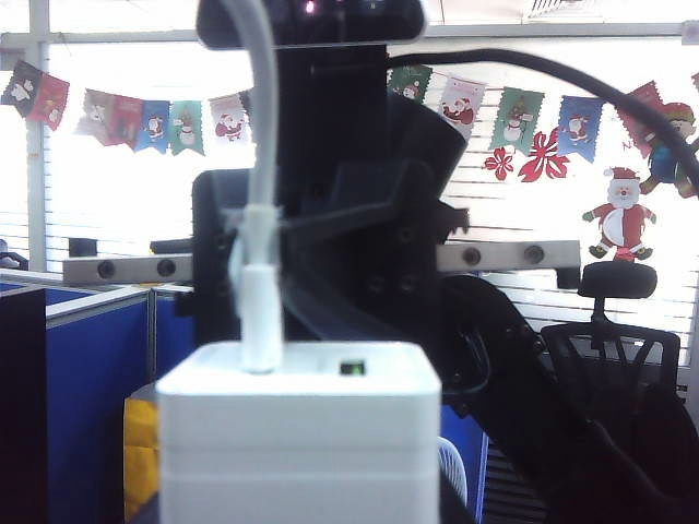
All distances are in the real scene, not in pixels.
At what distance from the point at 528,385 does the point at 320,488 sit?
8.92 inches

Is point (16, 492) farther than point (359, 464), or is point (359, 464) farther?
point (16, 492)

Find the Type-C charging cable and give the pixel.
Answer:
[260,317]

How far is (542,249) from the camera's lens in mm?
205

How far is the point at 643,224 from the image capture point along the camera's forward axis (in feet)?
2.281

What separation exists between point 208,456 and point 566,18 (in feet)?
2.607

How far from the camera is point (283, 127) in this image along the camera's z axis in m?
0.205

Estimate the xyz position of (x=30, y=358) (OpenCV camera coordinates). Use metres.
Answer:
(-0.322, 0.094, 0.487)

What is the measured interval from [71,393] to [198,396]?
817mm

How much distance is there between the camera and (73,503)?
765 mm

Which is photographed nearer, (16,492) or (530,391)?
(530,391)

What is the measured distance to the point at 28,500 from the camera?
49.7 cm

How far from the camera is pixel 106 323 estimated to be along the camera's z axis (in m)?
0.824

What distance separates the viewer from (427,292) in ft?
0.597

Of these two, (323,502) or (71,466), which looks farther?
(71,466)

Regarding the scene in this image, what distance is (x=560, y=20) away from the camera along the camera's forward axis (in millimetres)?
702

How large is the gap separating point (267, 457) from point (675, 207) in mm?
767

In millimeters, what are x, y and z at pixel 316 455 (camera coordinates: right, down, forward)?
(-6, 29, 75)
